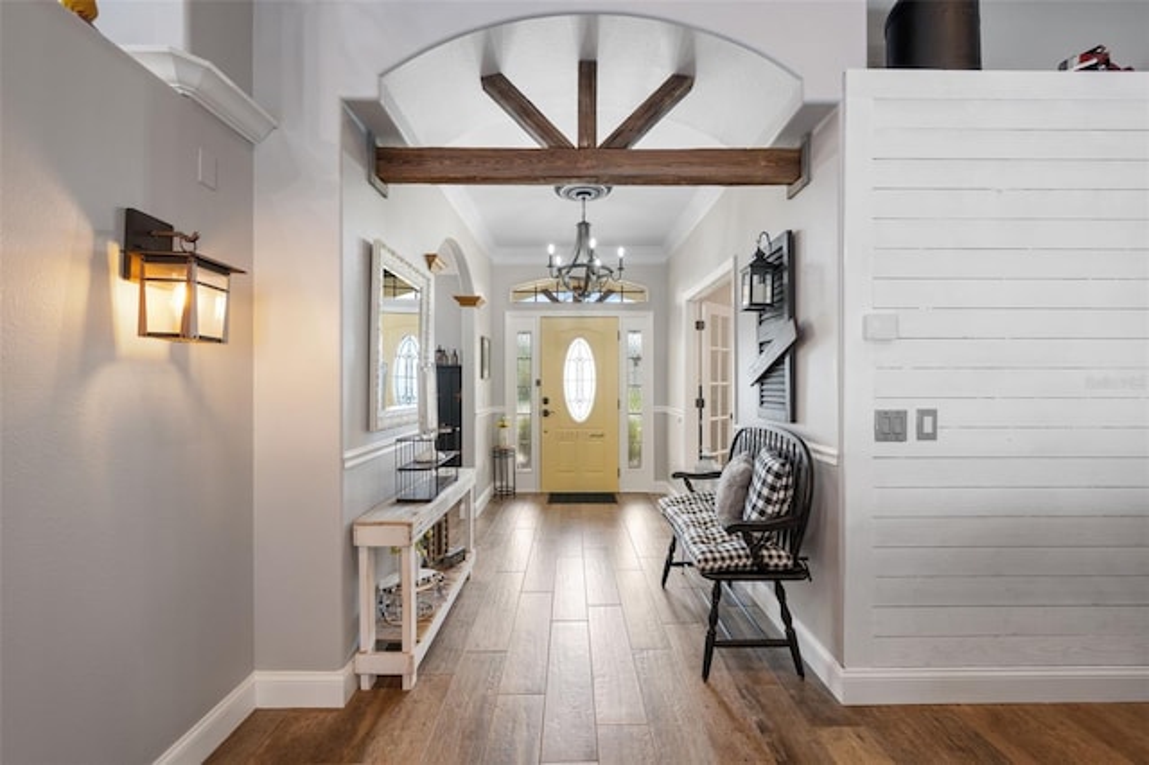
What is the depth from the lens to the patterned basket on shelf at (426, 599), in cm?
286.7
